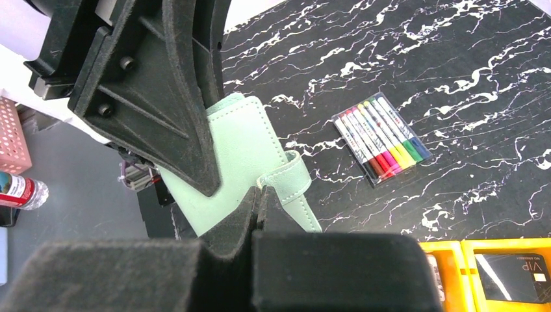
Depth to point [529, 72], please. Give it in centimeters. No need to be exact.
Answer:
47 cm
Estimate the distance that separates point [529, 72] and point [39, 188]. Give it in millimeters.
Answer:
969 mm
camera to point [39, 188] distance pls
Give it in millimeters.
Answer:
596 mm
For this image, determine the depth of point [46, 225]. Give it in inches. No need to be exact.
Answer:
23 in
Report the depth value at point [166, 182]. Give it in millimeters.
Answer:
174 mm
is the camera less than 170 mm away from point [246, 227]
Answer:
yes
